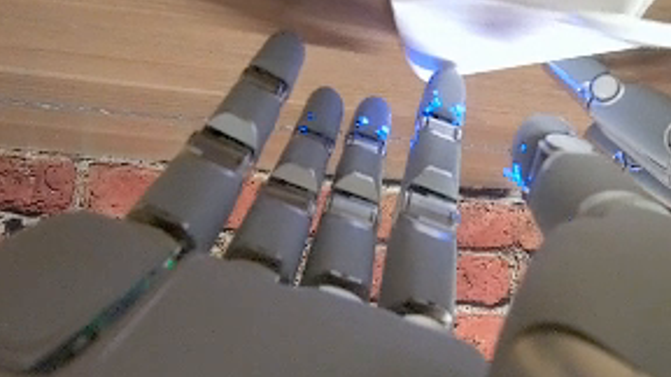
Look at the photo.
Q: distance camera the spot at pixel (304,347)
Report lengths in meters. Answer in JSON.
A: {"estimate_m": 0.065}
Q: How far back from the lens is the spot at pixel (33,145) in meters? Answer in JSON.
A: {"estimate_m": 0.540}
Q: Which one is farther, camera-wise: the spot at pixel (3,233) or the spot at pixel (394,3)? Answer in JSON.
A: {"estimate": "spot at pixel (3,233)"}
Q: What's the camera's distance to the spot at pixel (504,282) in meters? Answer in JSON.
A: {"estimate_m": 0.679}
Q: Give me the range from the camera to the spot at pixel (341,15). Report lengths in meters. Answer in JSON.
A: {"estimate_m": 0.175}
